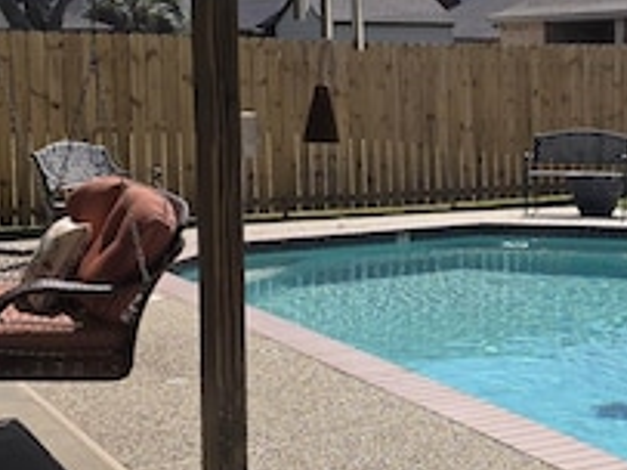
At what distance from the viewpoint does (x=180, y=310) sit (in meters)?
8.28

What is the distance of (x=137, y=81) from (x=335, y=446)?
26.1ft

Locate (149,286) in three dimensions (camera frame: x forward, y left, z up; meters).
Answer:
(4.69, 0.57, -0.18)

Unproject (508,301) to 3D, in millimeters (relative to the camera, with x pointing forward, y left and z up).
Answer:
(9887, -1519, -523)

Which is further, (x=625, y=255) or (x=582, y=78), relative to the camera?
(x=582, y=78)

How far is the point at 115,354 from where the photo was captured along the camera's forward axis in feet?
15.2

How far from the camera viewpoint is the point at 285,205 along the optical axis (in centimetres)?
1347

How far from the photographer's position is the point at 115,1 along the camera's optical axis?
36.7 metres

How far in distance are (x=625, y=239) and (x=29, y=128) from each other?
221 inches

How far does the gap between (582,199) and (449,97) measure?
2.14 meters

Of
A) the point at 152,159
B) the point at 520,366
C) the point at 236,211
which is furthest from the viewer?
the point at 152,159

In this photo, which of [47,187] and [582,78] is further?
[582,78]

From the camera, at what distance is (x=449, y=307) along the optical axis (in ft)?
31.9

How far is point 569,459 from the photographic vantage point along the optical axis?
4838mm

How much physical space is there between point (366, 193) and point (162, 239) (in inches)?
363

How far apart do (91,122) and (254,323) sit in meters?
5.19

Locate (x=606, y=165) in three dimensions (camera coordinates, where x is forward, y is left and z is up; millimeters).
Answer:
(14228, -3335, 790)

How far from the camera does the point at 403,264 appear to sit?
37.2 feet

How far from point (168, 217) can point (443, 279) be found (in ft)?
20.1

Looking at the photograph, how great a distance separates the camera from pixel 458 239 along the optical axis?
40.1 ft

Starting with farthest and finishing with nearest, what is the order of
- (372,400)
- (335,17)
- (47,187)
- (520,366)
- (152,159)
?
(152,159), (47,187), (520,366), (372,400), (335,17)

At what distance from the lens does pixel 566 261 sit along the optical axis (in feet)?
37.7

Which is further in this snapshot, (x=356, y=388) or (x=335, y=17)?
(x=356, y=388)
